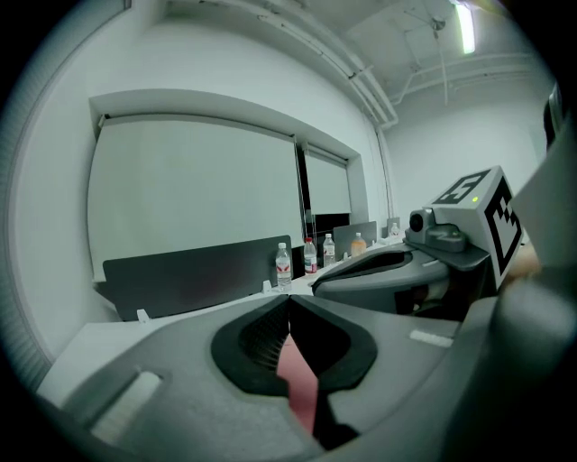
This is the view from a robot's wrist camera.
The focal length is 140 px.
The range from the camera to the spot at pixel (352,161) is 143 centimetres.
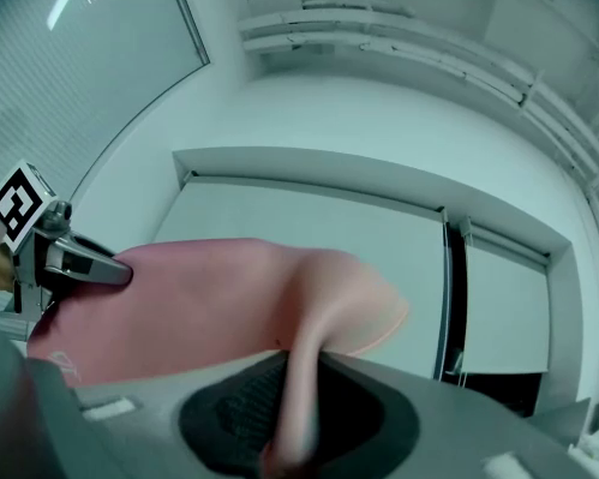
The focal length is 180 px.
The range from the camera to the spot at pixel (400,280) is 56 centimetres.
